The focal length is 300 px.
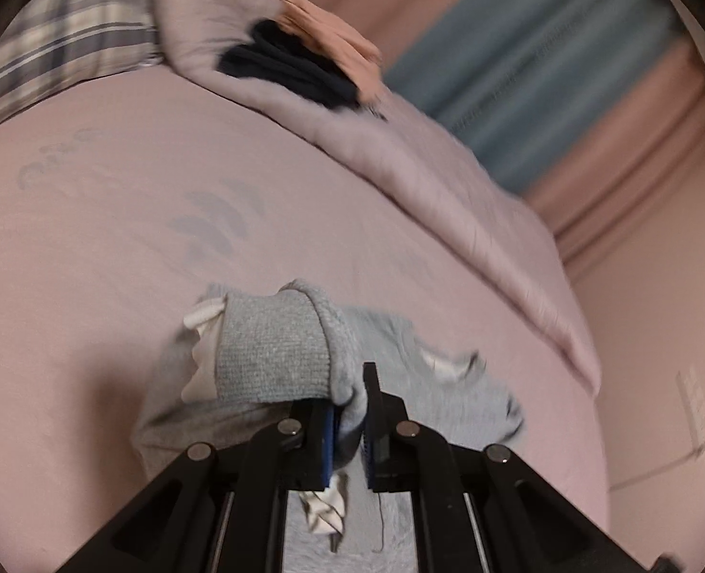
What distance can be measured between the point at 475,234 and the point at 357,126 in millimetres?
301

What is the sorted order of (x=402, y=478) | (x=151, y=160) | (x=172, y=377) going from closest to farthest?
(x=402, y=478)
(x=172, y=377)
(x=151, y=160)

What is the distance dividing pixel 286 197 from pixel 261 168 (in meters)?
0.06

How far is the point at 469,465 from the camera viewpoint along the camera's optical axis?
6.2 cm

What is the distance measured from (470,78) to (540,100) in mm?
329

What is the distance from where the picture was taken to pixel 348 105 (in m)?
0.47

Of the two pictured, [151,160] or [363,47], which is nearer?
[151,160]

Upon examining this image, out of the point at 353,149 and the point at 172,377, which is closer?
the point at 172,377

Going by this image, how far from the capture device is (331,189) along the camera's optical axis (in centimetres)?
43.0

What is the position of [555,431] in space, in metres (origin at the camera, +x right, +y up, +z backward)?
(0.415, -0.292, -0.439)

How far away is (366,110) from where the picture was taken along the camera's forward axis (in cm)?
54.4

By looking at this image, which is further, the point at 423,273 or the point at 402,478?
the point at 423,273

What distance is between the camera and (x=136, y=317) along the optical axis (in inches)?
6.78

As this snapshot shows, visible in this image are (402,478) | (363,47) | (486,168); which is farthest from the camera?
(486,168)

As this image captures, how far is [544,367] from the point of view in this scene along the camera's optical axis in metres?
0.56

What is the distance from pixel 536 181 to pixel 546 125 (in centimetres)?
29.0

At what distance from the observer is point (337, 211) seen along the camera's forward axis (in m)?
0.41

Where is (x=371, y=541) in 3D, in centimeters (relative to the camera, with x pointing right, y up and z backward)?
(1.5, -19.8, -16.4)

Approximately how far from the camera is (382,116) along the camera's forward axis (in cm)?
62.2

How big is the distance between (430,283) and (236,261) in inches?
11.47

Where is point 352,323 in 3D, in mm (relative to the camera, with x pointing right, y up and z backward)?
(0, -36, -290)

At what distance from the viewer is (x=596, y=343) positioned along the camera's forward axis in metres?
1.10

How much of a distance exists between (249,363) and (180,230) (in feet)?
0.69
